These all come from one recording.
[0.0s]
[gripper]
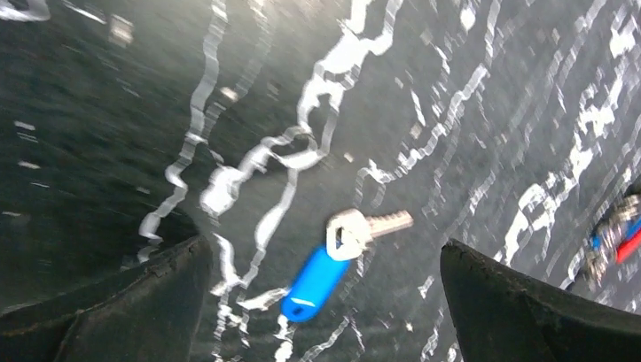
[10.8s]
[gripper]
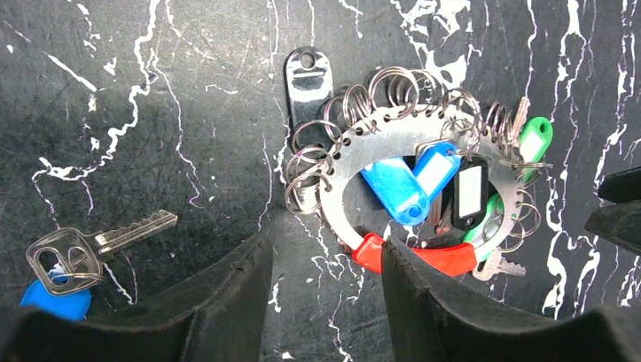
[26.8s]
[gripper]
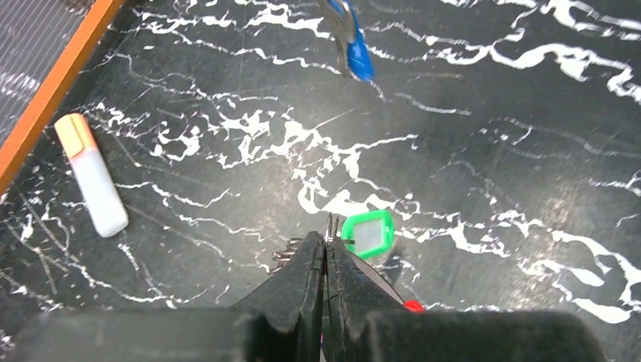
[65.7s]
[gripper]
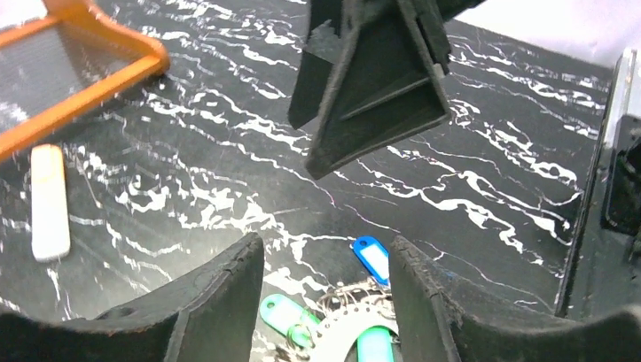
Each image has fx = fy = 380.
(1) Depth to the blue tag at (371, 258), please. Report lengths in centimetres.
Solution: Estimated at 29.7 cm.
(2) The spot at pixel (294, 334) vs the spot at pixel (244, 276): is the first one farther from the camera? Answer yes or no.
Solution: yes
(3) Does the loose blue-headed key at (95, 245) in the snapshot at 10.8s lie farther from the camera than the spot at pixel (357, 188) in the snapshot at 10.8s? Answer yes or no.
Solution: no
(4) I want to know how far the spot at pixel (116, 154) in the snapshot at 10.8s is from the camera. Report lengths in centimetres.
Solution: Close to 15.1 cm.
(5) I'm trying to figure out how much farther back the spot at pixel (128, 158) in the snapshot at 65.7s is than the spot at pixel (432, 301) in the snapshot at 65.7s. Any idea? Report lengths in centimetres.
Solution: Something like 27.9 cm.
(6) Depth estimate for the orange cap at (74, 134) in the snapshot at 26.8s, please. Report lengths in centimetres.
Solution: It's about 31.2 cm away.
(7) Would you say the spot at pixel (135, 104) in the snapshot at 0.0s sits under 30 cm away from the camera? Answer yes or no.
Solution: yes
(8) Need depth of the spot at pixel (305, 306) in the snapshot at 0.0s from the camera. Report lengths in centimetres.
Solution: Looks like 20.1 cm.
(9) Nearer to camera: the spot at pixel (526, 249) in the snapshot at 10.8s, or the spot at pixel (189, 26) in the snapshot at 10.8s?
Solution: That would be the spot at pixel (189, 26) in the snapshot at 10.8s.
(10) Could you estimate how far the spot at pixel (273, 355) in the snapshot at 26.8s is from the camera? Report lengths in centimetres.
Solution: Roughly 4.3 cm.
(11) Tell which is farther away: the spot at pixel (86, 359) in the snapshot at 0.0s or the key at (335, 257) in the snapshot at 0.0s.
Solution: Looks like the key at (335, 257) in the snapshot at 0.0s.
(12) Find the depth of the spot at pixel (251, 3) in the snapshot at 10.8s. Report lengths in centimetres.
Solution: Close to 16.0 cm.
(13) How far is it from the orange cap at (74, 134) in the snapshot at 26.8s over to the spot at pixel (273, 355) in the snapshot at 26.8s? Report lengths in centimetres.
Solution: ~33.6 cm
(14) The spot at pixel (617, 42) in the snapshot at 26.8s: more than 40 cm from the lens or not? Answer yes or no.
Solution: no
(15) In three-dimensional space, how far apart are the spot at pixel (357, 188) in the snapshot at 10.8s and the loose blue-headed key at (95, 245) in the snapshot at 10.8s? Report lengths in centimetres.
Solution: They're about 11.9 cm apart.
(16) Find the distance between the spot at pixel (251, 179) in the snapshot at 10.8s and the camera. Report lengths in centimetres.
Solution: That's 17.4 cm.
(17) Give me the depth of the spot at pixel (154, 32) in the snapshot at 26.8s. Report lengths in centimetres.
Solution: The camera is 35.7 cm from the spot at pixel (154, 32) in the snapshot at 26.8s.
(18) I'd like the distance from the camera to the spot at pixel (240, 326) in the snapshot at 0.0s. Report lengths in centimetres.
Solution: 18.7 cm.
